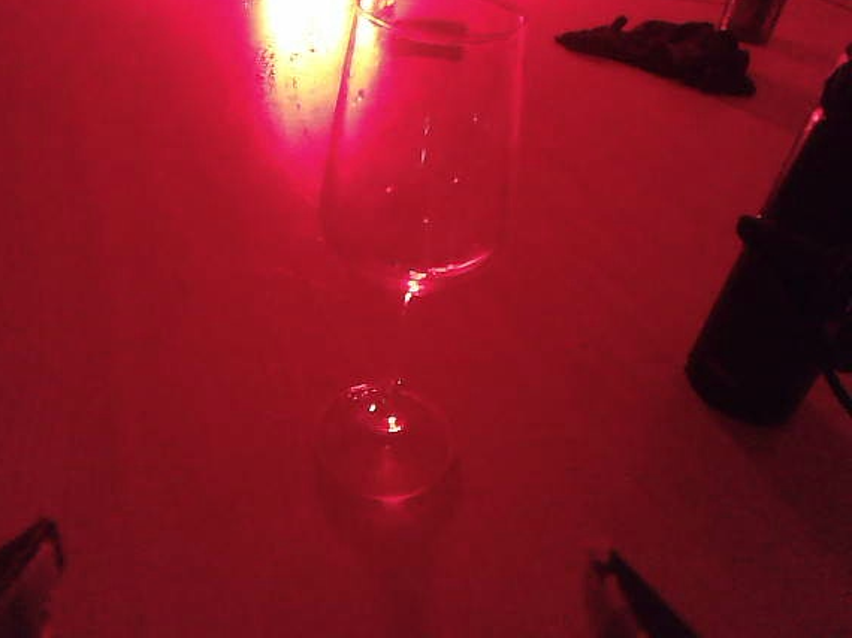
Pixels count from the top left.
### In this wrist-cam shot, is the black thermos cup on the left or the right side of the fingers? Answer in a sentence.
In the photo, the black thermos cup is found to the right of the gripper.

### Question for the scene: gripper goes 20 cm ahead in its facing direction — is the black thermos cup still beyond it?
Yes

